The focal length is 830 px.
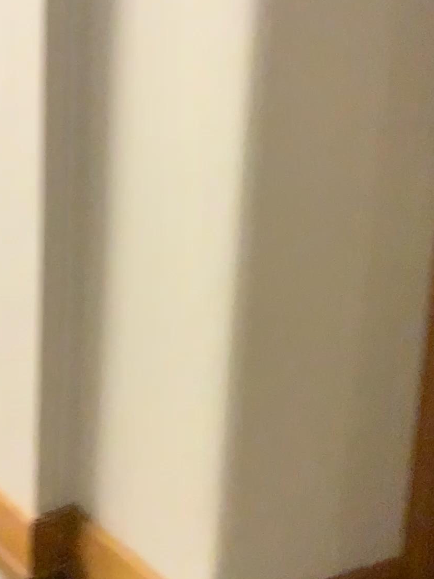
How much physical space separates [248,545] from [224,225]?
803mm

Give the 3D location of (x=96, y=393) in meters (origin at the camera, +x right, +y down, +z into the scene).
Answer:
(-0.32, 0.28, 2.23)

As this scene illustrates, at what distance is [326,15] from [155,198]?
1.87 feet

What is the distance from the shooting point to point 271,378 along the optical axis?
6.41ft

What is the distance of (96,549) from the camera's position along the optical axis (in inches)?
89.0

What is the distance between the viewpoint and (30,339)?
2250 millimetres

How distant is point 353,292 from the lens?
6.64 ft

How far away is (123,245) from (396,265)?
69 cm

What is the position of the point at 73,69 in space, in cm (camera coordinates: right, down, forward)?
(-37, -57, 214)

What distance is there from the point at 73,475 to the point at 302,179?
1.12 m

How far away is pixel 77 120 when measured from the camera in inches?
85.6

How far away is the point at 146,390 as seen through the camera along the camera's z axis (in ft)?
6.72

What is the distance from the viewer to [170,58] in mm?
1840

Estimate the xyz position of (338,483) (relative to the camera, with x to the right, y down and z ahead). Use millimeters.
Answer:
(314, 501, 2152)

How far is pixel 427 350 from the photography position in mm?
2131

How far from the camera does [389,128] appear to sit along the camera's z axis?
1.95 meters
